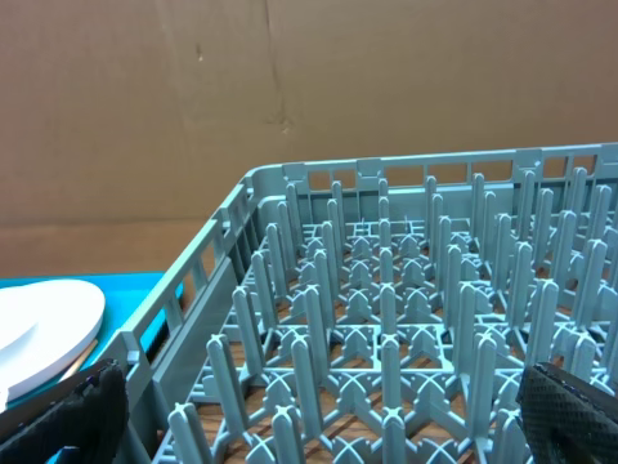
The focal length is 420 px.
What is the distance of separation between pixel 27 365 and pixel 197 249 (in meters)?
0.169

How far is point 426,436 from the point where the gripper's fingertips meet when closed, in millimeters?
221

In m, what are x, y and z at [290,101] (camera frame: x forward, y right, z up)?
(0.572, -0.025, 0.179)

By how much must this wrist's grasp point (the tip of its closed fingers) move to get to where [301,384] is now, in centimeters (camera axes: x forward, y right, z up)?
(17.9, -0.7, -6.5)

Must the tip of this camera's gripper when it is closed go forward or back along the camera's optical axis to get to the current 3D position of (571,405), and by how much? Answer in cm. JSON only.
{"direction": "back", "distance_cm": 2.0}

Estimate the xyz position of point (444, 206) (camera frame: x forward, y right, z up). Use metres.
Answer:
(0.511, 0.168, 0.031)

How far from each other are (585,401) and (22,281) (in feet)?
2.037

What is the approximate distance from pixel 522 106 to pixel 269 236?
1.216 feet

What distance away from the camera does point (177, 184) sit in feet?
2.150

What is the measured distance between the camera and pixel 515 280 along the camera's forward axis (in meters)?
0.333

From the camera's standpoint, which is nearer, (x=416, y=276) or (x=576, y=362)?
(x=576, y=362)

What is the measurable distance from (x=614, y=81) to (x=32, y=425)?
63.9 cm

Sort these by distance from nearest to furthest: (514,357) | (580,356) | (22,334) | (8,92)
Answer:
(580,356), (514,357), (22,334), (8,92)

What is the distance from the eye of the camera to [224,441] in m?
0.285

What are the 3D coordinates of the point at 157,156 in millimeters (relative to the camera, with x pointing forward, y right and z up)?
(640, -229, 114)

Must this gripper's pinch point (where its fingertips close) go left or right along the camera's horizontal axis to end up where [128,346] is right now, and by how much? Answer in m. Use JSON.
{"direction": "left", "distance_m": 0.112}

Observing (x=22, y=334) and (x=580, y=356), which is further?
(x=22, y=334)

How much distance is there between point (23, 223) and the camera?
736mm

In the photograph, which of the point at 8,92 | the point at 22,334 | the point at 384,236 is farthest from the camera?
the point at 8,92

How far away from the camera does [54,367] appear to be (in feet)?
1.173

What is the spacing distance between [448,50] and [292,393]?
0.442m

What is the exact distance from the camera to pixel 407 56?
52.4 cm

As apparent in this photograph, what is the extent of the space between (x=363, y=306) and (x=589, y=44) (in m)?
0.422

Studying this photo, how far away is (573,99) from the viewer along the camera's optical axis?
513 mm

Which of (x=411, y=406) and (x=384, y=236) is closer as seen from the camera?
(x=411, y=406)

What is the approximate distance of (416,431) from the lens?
28.0 cm

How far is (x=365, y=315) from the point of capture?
0.382m
